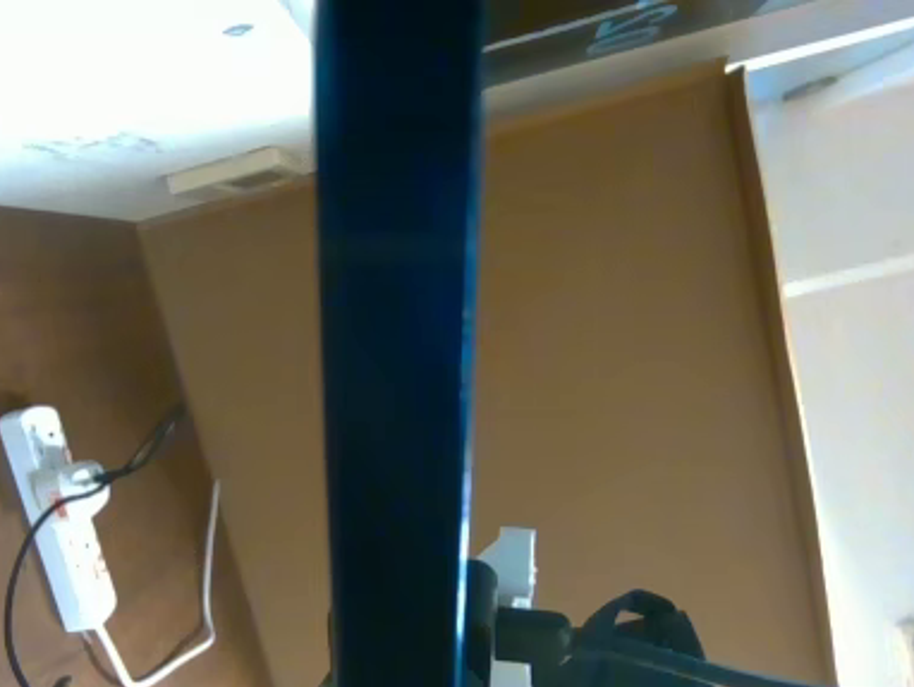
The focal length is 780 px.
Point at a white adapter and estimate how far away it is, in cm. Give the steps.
Pixel: (53, 477)
Edges: (36, 407), (105, 619)
Apparent span = √((105 - 36)² + (619 - 407)²) = 223 px
Physical span ≈ 20.6 cm
Distance = focal length × physical span / apparent span = 780 × 20.6 / 223 = 72.1 cm
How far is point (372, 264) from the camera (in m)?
0.050
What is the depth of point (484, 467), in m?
1.023
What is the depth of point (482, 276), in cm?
97.7
